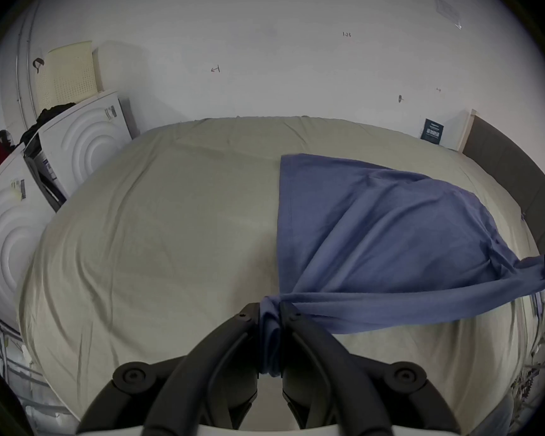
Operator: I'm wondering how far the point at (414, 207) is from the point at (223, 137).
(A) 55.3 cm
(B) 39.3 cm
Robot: A
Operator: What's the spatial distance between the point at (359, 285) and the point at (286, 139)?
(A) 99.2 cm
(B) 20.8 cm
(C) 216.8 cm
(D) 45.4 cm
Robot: D
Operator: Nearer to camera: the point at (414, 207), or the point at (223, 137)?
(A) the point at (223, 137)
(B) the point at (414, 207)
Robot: B
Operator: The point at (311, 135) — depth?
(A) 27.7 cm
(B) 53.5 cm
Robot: B
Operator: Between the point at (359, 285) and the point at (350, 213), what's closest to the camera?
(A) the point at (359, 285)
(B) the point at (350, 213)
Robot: A
